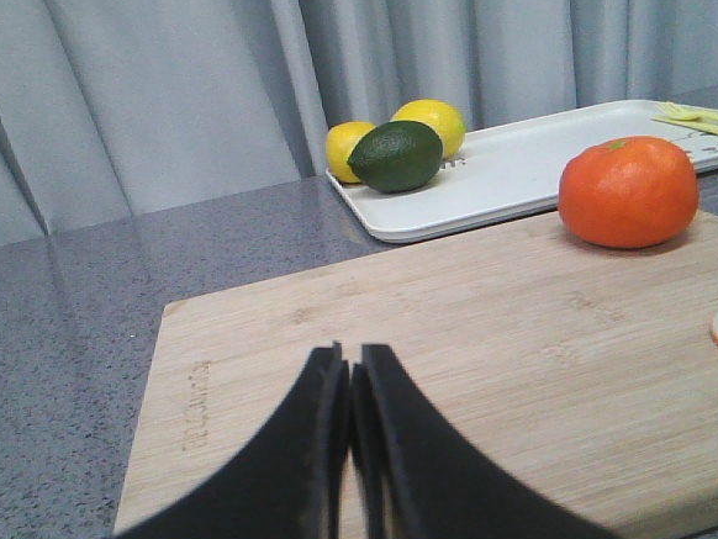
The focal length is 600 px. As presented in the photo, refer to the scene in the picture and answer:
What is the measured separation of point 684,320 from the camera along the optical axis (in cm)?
26.5

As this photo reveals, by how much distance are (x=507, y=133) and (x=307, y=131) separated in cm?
22.8

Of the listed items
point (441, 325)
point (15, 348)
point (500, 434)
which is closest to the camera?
point (500, 434)

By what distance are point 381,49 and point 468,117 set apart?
131mm

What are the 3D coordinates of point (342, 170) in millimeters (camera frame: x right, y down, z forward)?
(-16, -97, 591)

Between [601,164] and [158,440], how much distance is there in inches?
10.09

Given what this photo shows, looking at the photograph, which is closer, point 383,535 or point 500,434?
point 383,535

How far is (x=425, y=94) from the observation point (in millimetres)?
716

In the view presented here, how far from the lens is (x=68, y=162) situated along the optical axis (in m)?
0.620

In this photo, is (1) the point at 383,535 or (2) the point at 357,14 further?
(2) the point at 357,14

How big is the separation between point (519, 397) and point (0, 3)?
0.582m

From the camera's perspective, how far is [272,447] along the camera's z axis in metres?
0.080

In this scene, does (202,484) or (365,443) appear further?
(365,443)

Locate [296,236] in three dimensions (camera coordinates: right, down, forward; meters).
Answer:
(-0.052, -0.028, 0.504)

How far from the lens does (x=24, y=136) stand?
1.960 ft

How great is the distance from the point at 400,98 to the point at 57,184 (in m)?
0.399

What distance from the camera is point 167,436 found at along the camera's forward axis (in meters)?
0.250

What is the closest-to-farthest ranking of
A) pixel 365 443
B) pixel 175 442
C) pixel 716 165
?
pixel 365 443 < pixel 175 442 < pixel 716 165

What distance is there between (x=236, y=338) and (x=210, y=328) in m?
0.024

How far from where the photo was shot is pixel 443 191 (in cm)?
53.9

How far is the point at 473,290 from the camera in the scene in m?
0.323

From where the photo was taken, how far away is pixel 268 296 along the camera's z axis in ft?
1.181

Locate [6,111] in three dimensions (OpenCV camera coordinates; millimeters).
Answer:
(-343, -154, 584)
